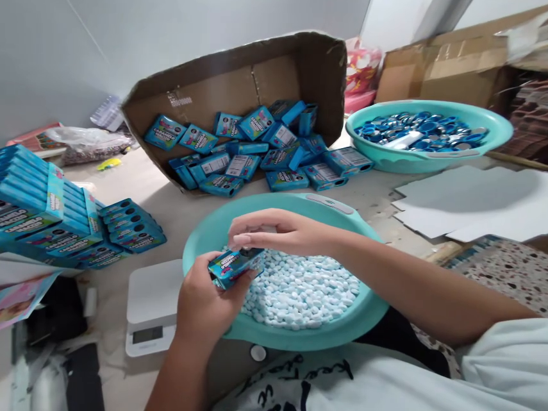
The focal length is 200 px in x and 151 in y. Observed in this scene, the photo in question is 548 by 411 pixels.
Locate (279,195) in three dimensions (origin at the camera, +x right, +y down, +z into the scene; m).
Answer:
(0.007, -0.025, 0.411)

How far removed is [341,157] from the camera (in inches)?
22.09

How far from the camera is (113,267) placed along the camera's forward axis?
16.17 inches

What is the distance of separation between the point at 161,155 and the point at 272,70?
43.0 centimetres

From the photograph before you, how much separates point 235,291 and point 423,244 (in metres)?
0.395

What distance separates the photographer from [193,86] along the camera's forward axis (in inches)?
18.56

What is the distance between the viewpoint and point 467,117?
0.626 metres

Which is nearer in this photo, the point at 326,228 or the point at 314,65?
the point at 326,228

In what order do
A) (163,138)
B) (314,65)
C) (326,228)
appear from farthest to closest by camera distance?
(314,65) → (163,138) → (326,228)

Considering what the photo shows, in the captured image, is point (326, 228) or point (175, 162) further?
point (175, 162)

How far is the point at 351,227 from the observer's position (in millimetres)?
375

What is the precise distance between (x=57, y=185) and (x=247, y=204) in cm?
37.7

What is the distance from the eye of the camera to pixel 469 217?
513 mm

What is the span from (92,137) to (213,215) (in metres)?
0.681

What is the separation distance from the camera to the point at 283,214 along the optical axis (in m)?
0.236

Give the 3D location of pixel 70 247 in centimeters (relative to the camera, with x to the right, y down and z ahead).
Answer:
(-38.6, 10.7, 31.4)

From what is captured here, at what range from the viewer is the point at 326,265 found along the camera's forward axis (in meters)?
0.395

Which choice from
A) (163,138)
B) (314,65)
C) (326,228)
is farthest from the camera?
(314,65)

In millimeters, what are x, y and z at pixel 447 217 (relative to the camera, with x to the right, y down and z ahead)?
(343, 32, 515)

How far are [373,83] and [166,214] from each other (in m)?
1.556

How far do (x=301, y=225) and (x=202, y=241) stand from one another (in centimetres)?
20.3

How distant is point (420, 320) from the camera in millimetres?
261
